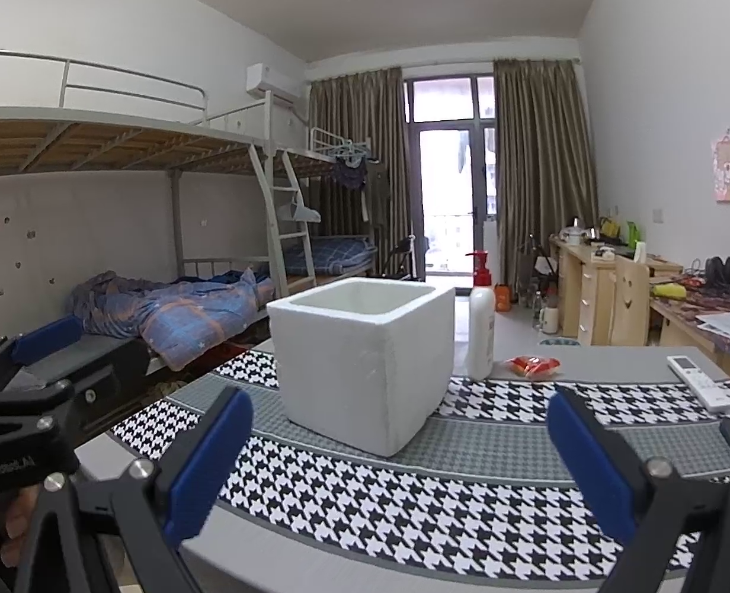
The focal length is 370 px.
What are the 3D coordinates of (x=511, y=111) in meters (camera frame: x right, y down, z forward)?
(1.559, -2.028, 3.349)

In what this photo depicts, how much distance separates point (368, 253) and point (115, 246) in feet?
8.42

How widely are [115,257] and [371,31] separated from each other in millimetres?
3480

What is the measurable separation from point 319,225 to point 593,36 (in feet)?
12.64

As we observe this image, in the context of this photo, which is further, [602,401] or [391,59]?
[391,59]

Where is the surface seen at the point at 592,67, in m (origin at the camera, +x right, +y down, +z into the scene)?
(2.268, -2.361, 2.609)

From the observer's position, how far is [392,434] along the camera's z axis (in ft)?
1.20

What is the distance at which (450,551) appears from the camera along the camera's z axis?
237 mm

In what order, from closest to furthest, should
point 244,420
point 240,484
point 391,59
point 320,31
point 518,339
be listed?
point 244,420 → point 240,484 → point 518,339 → point 320,31 → point 391,59

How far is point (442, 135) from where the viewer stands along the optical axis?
3.90 metres

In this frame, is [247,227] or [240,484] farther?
[247,227]

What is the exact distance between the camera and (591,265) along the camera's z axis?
170.2 cm

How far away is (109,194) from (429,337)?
99.98 inches

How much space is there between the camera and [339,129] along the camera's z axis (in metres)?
4.12

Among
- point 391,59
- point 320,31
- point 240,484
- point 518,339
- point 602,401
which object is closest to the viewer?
point 240,484

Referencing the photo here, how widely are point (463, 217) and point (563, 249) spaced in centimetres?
160.3

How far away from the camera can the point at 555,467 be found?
1.034 ft

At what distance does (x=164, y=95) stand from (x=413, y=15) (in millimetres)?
2586

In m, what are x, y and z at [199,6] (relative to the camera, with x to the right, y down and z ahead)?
(-1.633, -2.651, 2.294)

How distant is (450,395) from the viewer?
0.51m

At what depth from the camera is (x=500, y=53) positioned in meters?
3.26

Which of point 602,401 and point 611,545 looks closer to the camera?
point 611,545

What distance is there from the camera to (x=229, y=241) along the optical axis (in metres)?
3.23
